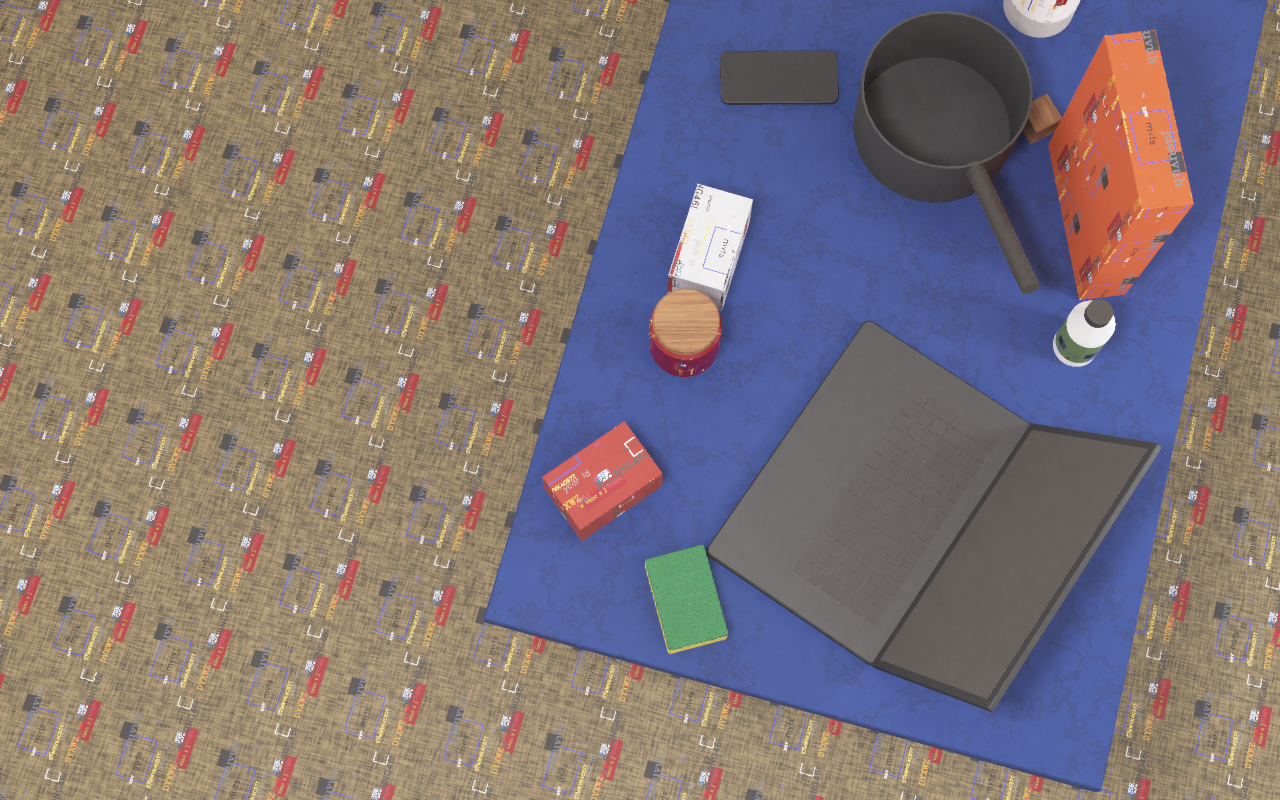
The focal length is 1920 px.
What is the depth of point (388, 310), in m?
2.981
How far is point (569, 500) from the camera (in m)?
2.158
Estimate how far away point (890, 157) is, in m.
2.244
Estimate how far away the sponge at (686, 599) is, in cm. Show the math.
True size: about 10.8 cm
Endpoints: (674, 552), (698, 645)
Size in pixels = sqrt((698 - 674)^2 + (645 - 552)^2) = 96 px
Distance = focal length * true size / size in pixels = 1920 * 10.8 / 96 = 216.0 cm
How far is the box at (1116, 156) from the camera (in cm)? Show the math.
True size: about 26.5 cm
Endpoints: (1096, 51), (1140, 273)
Size in pixels = sqrt((1140 - 1096)^2 + (273 - 51)^2) = 226 px
Distance = focal length * true size / size in pixels = 1920 * 26.5 / 226 = 225.1 cm
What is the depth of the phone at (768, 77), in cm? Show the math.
True size: about 14.4 cm
Endpoints: (720, 77), (837, 77)
Size in pixels = 837 - 720 = 117 px
Distance = focal length * true size / size in pixels = 1920 * 14.4 / 117 = 236.3 cm
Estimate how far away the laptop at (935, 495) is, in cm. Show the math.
True size: about 34.2 cm
Endpoints: (840, 644), (996, 401)
Size in pixels = sqrt((996 - 840)^2 + (644 - 401)^2) = 289 px
Distance = focal length * true size / size in pixels = 1920 * 34.2 / 289 = 227.2 cm
